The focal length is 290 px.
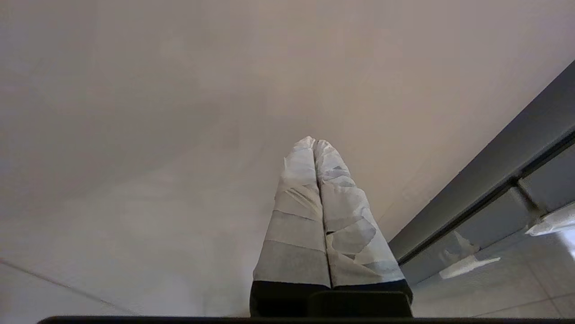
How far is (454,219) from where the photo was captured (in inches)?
16.07

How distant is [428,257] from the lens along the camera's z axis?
1.583ft

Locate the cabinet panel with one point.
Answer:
(515, 147)
